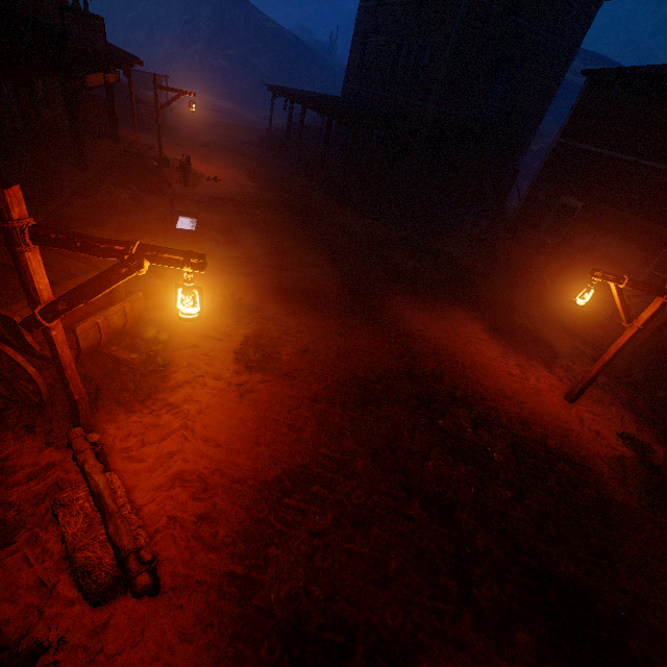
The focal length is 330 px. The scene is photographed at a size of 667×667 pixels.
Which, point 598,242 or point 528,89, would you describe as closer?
point 598,242

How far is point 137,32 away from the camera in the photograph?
53688mm

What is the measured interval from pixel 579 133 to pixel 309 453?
15.1 m

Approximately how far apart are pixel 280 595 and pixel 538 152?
40.4 meters

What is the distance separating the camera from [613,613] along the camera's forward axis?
174 inches

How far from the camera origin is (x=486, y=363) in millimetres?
8477

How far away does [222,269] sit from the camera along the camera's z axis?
30.2 feet

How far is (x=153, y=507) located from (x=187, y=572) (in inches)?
35.3

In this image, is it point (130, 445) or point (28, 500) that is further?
point (130, 445)

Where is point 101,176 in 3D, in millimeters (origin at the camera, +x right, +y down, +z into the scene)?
(-7513, -5082, 10805)

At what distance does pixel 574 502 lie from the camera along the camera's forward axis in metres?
5.68

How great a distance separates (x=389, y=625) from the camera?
3766mm

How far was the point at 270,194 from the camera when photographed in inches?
621

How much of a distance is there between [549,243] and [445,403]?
914 cm

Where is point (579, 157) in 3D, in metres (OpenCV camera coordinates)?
(9.20, -6.55, 12.45)

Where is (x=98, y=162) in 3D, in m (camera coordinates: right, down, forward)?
(-7.58, -5.53, 10.75)

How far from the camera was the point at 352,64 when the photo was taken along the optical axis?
21.8 meters

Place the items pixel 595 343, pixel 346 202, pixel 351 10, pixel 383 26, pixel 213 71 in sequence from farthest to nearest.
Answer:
pixel 351 10, pixel 213 71, pixel 383 26, pixel 346 202, pixel 595 343

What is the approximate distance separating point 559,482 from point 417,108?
702 inches

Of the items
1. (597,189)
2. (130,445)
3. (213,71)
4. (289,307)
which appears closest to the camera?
(130,445)

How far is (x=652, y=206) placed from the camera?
10742 mm

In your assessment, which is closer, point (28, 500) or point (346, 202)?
point (28, 500)

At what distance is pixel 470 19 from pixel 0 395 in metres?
20.5
